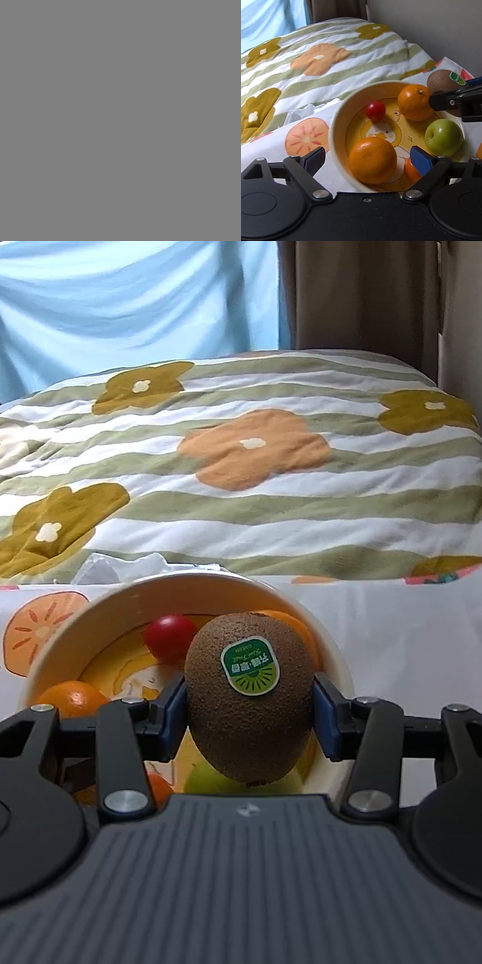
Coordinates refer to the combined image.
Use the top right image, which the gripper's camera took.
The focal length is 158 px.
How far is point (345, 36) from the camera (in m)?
0.84
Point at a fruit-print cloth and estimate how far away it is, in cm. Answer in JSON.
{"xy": [265, 152], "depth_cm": 22.2}
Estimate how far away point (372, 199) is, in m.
0.06
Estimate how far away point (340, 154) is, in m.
0.20
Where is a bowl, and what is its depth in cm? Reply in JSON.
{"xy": [336, 127], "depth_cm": 22.1}
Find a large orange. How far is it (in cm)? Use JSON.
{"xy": [372, 160], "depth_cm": 16.7}
